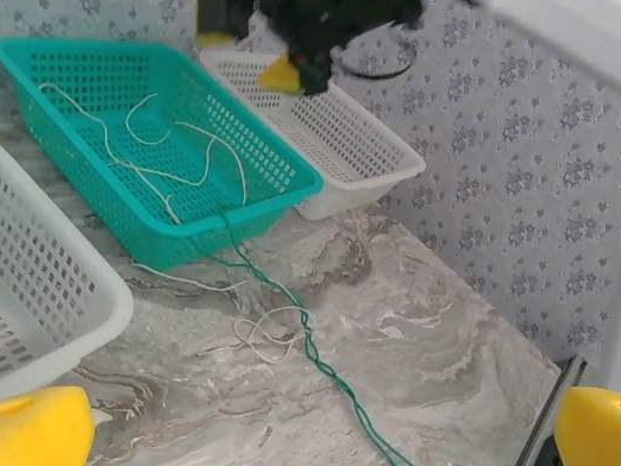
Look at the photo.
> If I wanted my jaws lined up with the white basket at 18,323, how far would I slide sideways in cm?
Left 26.1 cm
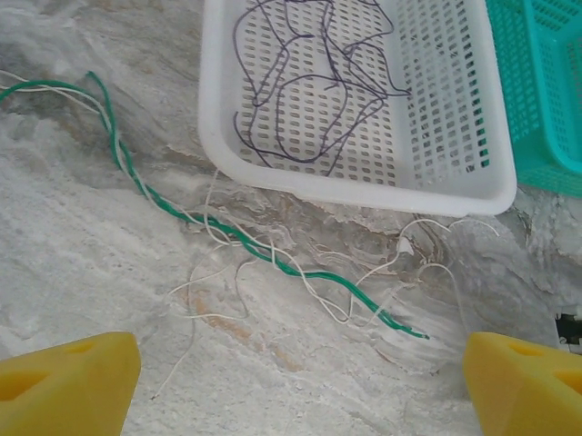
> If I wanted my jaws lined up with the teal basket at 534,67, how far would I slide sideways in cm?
Right 23.9 cm
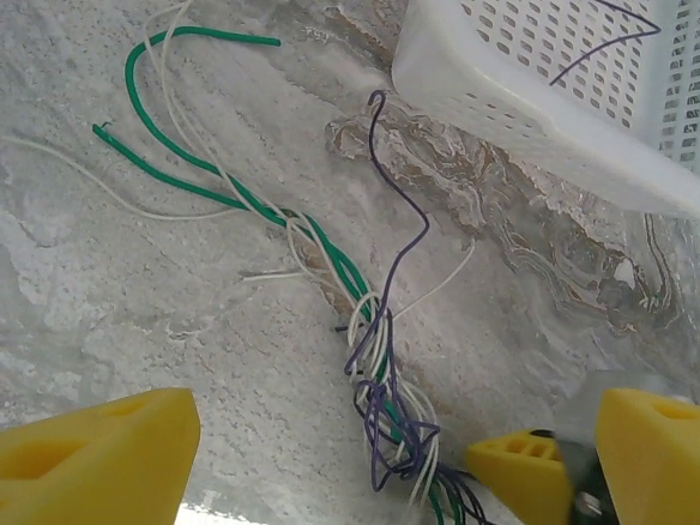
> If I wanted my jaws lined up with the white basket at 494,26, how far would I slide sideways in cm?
Right 5.8 cm
